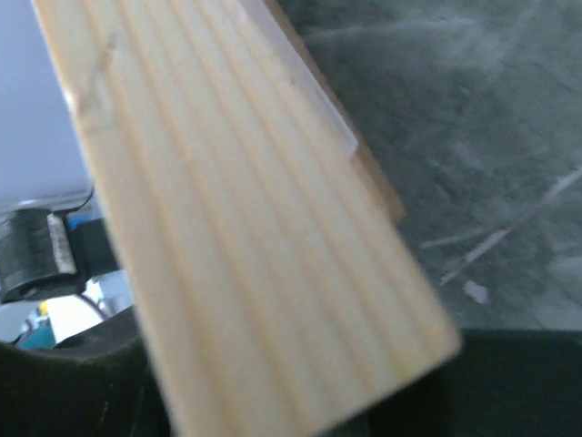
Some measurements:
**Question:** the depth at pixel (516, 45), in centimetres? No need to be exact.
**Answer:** 10 centimetres

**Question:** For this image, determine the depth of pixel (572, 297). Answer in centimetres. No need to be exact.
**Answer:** 11 centimetres

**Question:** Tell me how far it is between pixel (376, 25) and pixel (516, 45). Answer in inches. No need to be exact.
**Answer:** 2 inches

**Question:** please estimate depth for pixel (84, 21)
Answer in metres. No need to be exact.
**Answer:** 0.07 metres

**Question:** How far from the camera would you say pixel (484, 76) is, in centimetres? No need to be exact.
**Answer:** 11 centimetres

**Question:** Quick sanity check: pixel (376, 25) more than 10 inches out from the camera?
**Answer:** no

